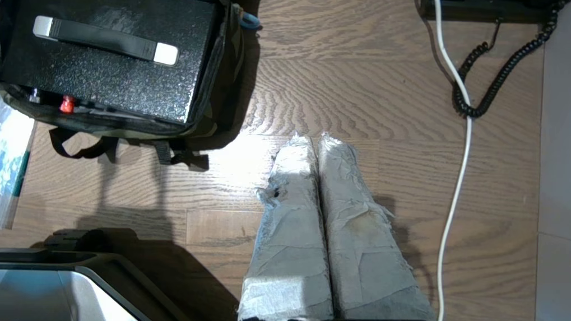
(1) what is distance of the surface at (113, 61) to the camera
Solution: It's 0.486 m away.
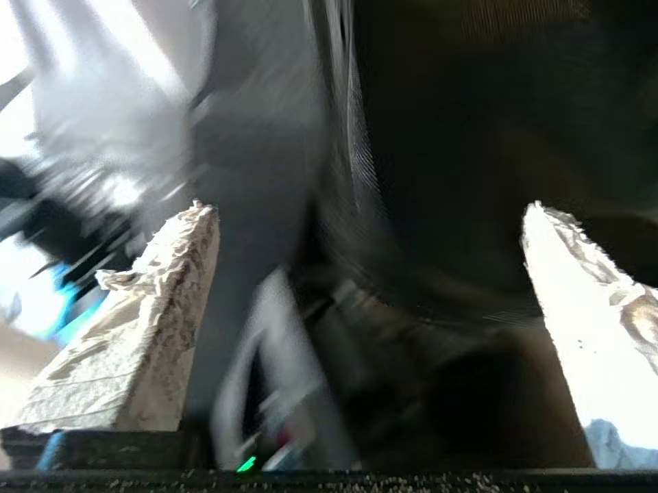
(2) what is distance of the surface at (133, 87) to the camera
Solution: It's 0.600 m away.
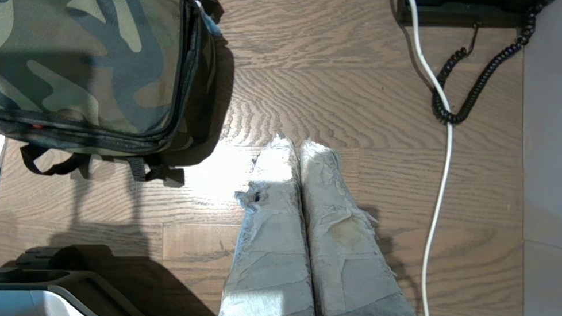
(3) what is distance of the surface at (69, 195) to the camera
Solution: It's 0.617 m away.
